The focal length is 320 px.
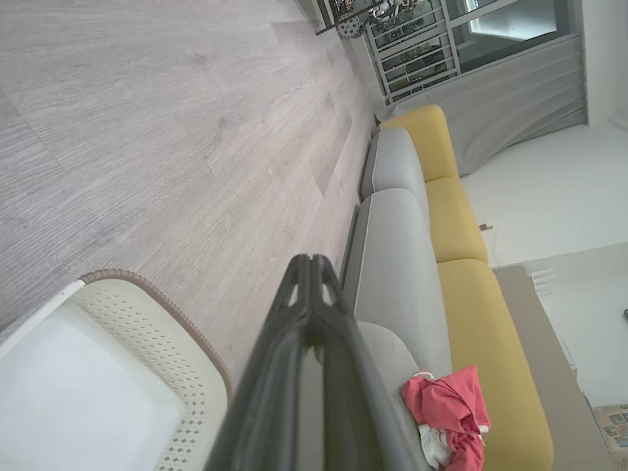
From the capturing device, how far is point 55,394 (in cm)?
36.7

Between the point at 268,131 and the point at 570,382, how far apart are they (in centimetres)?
176.8

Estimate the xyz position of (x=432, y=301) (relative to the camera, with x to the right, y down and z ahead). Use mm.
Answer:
(463, 260, 1256)

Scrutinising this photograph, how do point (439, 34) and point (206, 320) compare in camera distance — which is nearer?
point (206, 320)

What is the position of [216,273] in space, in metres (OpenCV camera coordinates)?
(-0.225, 0.085, 0.739)

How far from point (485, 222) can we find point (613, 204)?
0.880 metres

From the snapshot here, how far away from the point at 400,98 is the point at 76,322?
397.6 cm

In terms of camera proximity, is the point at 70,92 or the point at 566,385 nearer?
the point at 70,92

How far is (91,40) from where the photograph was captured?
1.867 feet

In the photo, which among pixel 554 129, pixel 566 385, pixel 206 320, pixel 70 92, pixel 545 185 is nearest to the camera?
pixel 70 92

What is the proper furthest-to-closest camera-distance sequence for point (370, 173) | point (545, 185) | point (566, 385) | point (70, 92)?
point (545, 185)
point (370, 173)
point (566, 385)
point (70, 92)

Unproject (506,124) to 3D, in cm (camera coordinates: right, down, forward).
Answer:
(205.6, -118.8, 330.6)

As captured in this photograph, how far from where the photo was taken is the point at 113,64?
0.603 metres

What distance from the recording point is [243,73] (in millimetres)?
1058

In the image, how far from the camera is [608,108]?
2869 millimetres

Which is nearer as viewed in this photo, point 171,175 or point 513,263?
point 171,175

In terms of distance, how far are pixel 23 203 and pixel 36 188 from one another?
0.029 m

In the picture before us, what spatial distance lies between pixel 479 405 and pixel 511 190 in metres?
2.885

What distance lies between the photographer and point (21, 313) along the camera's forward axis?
0.399m

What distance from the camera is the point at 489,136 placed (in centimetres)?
340.2

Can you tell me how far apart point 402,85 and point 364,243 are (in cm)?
292.3

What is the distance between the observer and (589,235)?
6.861 feet

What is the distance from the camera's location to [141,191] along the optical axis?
0.603 metres
